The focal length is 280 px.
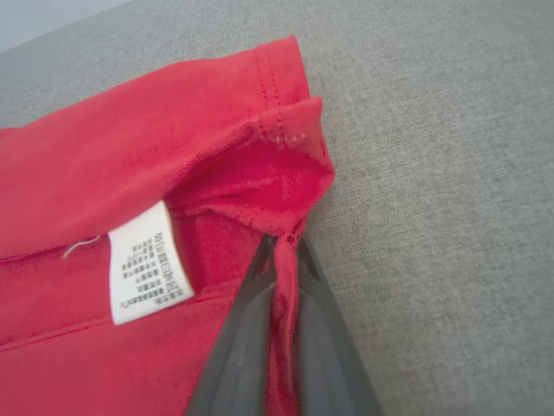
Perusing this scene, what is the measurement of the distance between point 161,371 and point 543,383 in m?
0.110

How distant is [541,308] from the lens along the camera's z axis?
0.073 m

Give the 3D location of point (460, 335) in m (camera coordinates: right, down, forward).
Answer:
(0.054, 0.037, 0.076)

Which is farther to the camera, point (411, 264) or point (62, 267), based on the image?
point (62, 267)

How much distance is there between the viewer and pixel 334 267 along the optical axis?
9.3 cm

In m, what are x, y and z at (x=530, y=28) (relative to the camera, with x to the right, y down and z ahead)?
(0.120, -0.086, 0.126)

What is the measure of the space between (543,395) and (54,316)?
160 mm

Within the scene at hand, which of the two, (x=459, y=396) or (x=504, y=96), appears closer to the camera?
(x=459, y=396)

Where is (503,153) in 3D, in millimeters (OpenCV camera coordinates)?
(83, -20, 97)

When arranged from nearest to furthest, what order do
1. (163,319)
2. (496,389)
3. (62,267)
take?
1. (496,389)
2. (163,319)
3. (62,267)

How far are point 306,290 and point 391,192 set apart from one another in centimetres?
5.3

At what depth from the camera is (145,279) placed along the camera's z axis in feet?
0.298

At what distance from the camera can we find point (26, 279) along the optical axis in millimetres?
113

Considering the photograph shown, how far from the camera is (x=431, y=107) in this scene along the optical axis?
11.4 cm

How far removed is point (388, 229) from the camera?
9.5 centimetres

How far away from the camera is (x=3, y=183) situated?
0.128 m

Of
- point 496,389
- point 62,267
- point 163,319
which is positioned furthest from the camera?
point 62,267

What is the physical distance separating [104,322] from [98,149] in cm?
7.0

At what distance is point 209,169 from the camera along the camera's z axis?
0.104 meters

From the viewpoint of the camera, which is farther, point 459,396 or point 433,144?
point 433,144

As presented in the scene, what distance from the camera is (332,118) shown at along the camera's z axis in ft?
0.402

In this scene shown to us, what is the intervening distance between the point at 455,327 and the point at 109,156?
0.459 feet

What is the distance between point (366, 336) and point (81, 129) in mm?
142
